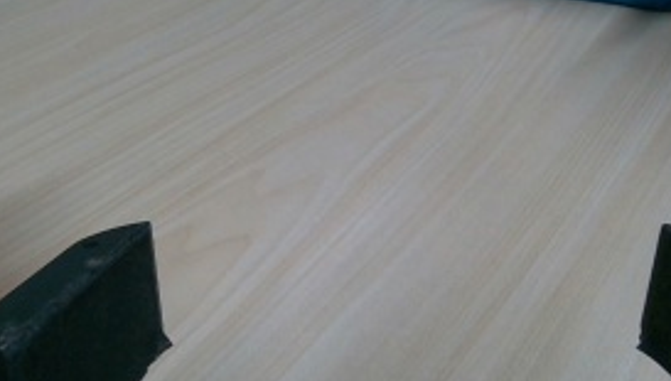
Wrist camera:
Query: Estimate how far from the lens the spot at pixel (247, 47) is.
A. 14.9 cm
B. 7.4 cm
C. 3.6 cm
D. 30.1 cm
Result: D.
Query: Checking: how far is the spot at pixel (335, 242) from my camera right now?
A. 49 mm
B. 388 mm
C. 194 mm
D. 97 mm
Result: C.
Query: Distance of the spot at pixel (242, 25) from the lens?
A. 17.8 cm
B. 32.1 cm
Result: B.
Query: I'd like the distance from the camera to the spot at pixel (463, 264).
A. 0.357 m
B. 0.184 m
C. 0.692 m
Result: B.
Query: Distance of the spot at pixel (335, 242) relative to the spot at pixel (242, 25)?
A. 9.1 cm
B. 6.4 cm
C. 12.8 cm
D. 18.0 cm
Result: D.
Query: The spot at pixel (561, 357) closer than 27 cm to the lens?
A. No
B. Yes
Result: B.
